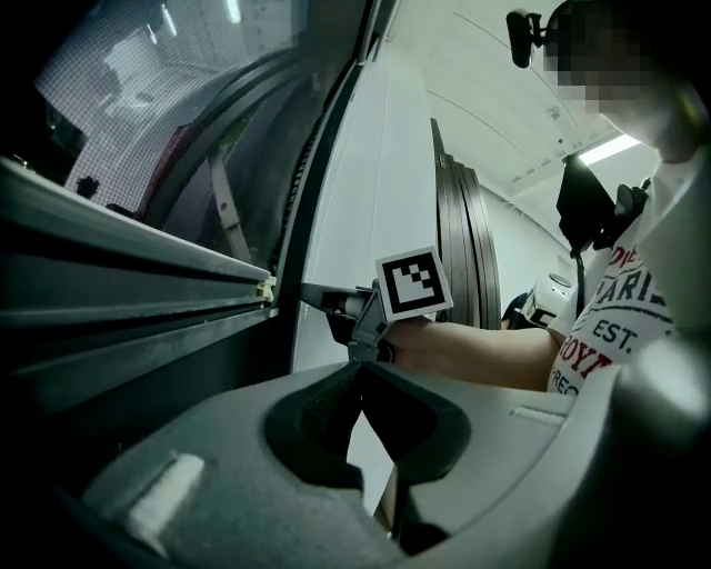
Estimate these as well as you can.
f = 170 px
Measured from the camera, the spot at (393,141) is 330 mm away.
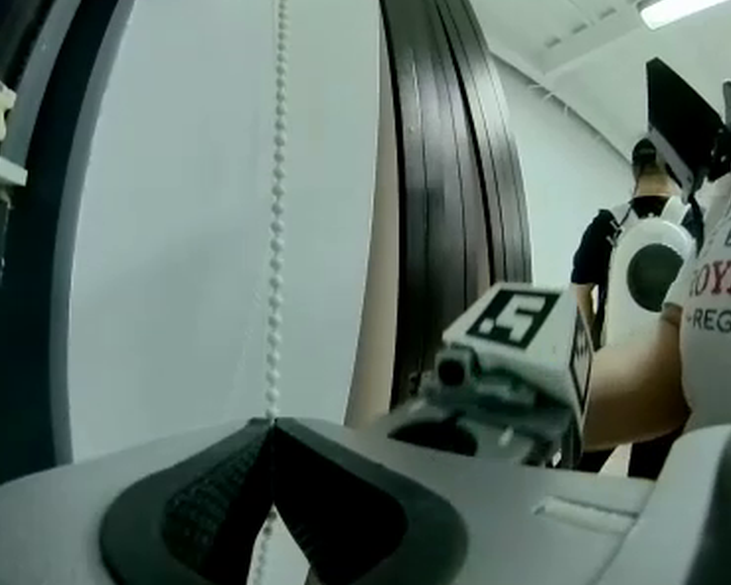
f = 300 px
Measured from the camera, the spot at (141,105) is 163 mm away.
